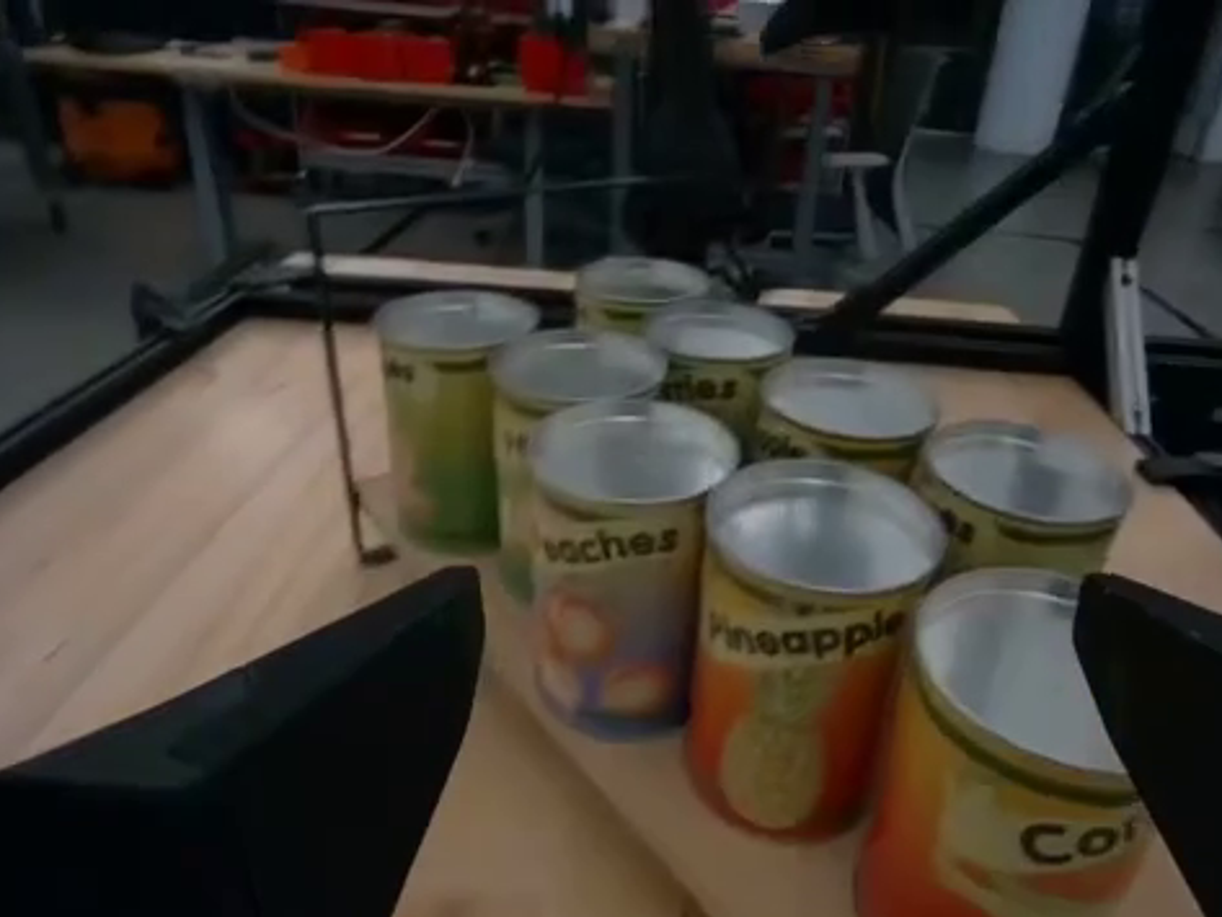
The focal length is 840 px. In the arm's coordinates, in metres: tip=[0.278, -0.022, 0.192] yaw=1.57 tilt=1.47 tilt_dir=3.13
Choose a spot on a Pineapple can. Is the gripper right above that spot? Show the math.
Pineapple can: pixel (825, 533)
Going straight down, the gripper lands: below the image
Offset right in the image ≈ 0.024 m
Offset up in the image ≈ 0.120 m
Image right, in the arm's axes = (cos(yaw), sin(yaw)) = (cos(1.57), sin(1.57)) = (0.001, 1.000)
Image up, in the arm's axes = (-sin(yaw), cos(yaw)) = (-1.000, 0.001)
Move = offset right × image right + offset up × image up = 0.024 × (0.001, 1.000) + 0.120 × (-1.000, 0.001) = (-0.120, 0.024) m
Target = tip + move = (0.278, -0.022) + (-0.120, 0.024) = (0.158, 0.002) m
Length of the move = √((-0.120)² + 0.024²) = 0.122 m
Lined up (within 0.02 m)? 0.122 ≥ 0.02, so no
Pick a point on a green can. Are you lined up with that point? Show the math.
Green can: pixel (559, 370)
Going straight down, the gripper lands: below the image
Offset right in the image ≈ -0.070 m
Offset up in the image ≈ 0.215 m
Image right, in the arm's axes = (cos(yaw), sin(yaw)) = (cos(1.57), sin(1.57)) = (0.001, 1.000)
Image up, in the arm's axes = (-sin(yaw), cos(yaw)) = (-1.000, 0.001)
Move = offset right × image right + offset up × image up = -0.070 × (0.001, 1.000) + 0.215 × (-1.000, 0.001) = (-0.215, -0.070) m
Target = tip + move = (0.278, -0.022) + (-0.215, -0.070) = (0.063, -0.092) m
Length of the move = √((-0.215)² + (-0.070)²) = 0.226 m
Lined up (within 0.02 m)? 0.226 ≥ 0.02, so no
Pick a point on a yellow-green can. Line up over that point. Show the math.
Yellow-green can: pixel (445, 326)
Going straight down, the gripper lands: below the image
Offset right in the image ≈ -0.122 m
Offset up in the image ≈ 0.247 m
Image right, in the arm's axes = (cos(yaw), sin(yaw)) = (cos(1.57), sin(1.57)) = (0.001, 1.000)
Image up, in the arm's axes = (-sin(yaw), cos(yaw)) = (-1.000, 0.001)
Move = offset right × image right + offset up × image up = -0.122 × (0.001, 1.000) + 0.247 × (-1.000, 0.001) = (-0.247, -0.122) m
Target = tip + move = (0.278, -0.022) + (-0.247, -0.122) = (0.031, -0.144) m
Length of the move = √((-0.247)² + (-0.122)²) = 0.275 m
Already lined up (within 0.02 m)? 0.275 ≥ 0.02, so no
